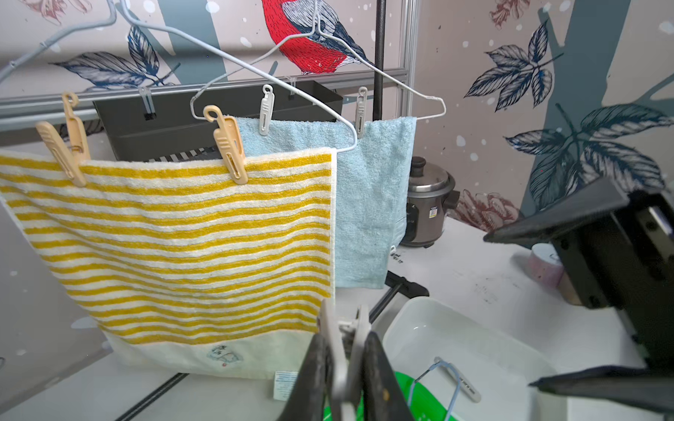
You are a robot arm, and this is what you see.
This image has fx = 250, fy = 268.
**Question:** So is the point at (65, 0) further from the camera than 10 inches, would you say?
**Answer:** Yep

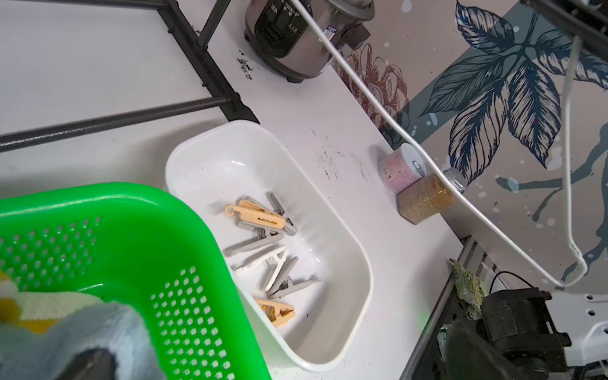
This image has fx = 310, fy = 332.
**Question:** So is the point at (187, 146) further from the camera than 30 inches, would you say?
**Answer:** Nope

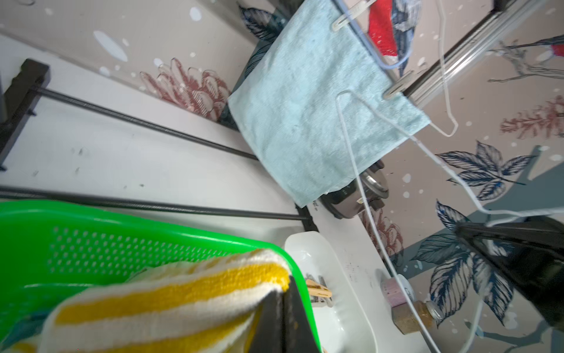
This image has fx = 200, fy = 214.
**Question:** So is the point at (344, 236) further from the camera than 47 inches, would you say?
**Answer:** Nope

